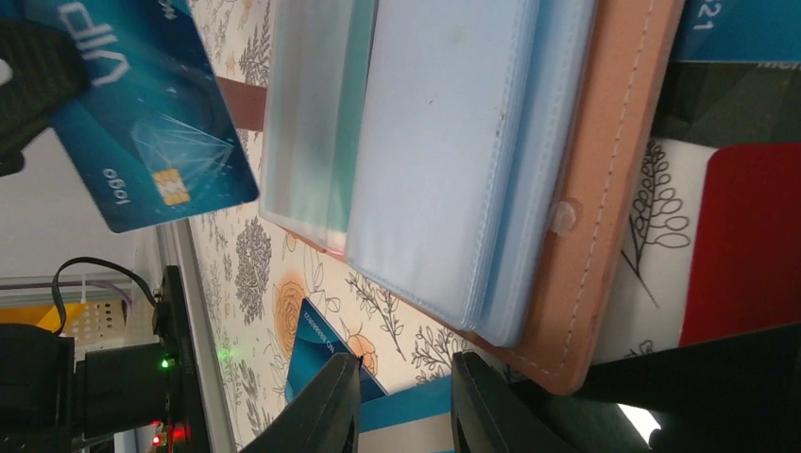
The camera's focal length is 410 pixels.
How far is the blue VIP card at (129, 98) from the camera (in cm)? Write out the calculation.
Real span: about 5.0 cm
Opposite edges: (54, 128), (210, 67)
Span in the image = sqrt((210 - 54)^2 + (128 - 67)^2) = 168 px
Distance from the camera = focal length * real span / span in the image = 410 * 5.0 / 168 = 12.2 cm
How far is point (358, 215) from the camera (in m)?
0.124
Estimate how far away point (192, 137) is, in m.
0.121
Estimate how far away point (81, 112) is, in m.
0.117
